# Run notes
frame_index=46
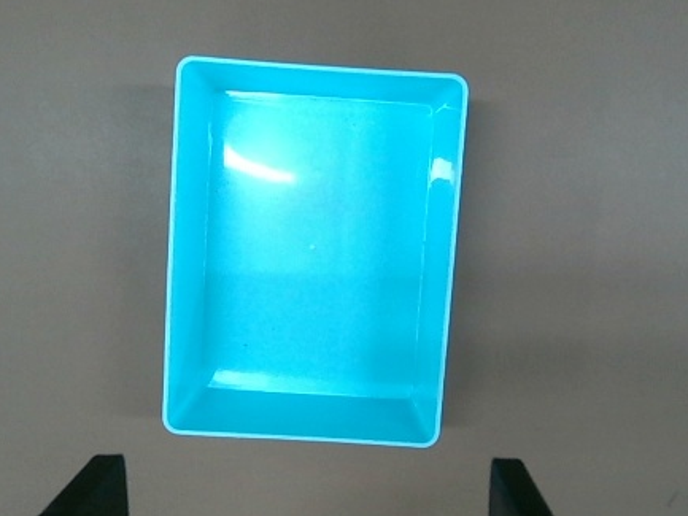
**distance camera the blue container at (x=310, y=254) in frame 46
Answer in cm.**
62.3 centimeters

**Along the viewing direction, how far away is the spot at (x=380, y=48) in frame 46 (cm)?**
60.4 centimeters

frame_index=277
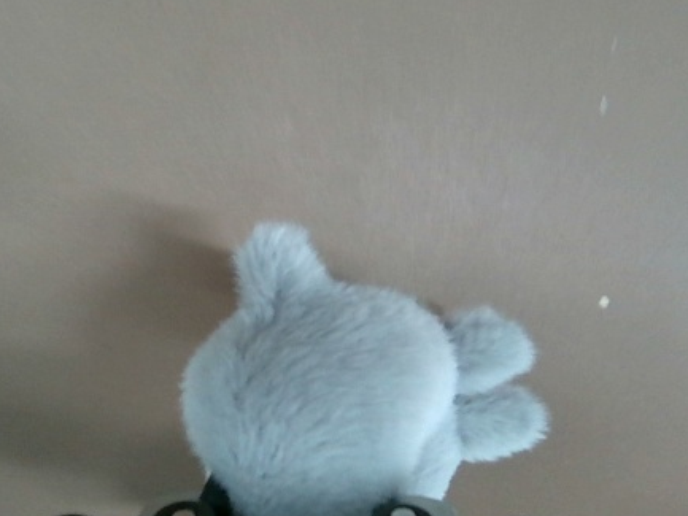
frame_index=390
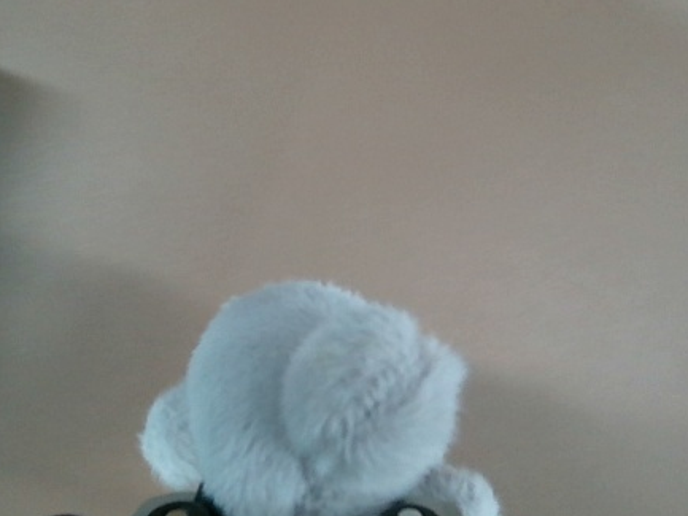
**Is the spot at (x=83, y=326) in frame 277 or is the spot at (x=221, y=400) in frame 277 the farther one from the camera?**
The spot at (x=83, y=326) in frame 277

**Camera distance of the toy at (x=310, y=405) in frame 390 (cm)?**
12.4 centimeters

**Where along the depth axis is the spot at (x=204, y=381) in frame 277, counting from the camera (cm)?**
13.6 centimeters

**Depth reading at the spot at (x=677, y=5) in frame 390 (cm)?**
36.1 centimeters

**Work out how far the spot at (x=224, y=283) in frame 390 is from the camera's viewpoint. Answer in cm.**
32.3 centimeters

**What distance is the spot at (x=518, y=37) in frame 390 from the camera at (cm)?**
34.8 centimeters

